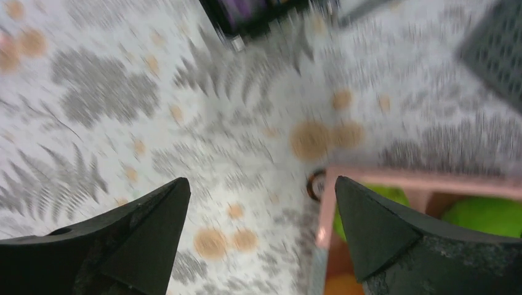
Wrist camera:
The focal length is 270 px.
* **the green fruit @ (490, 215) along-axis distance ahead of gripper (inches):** 0.7
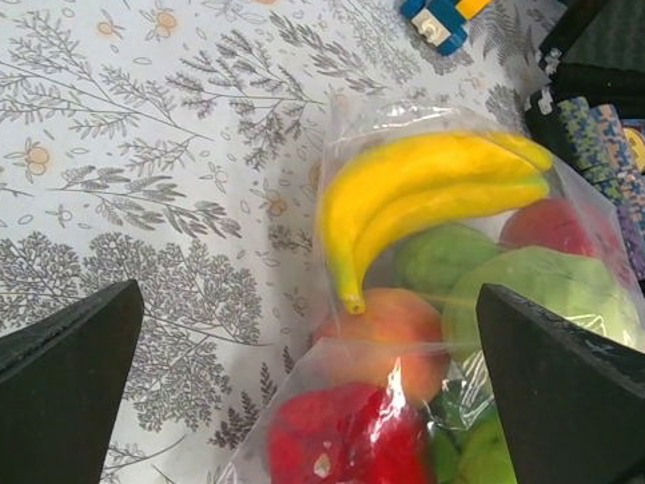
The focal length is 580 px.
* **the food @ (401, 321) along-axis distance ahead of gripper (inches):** 3.1
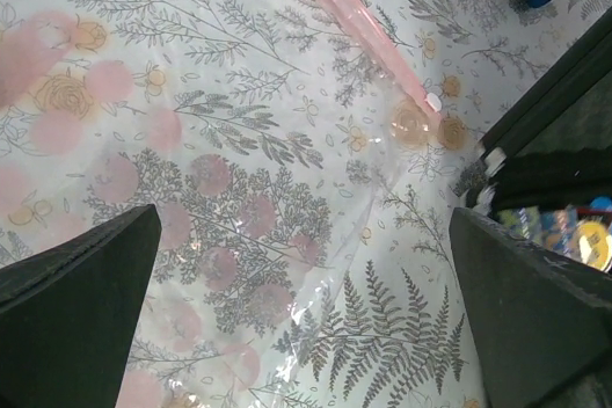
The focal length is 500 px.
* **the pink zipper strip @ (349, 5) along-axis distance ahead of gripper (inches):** 9.6
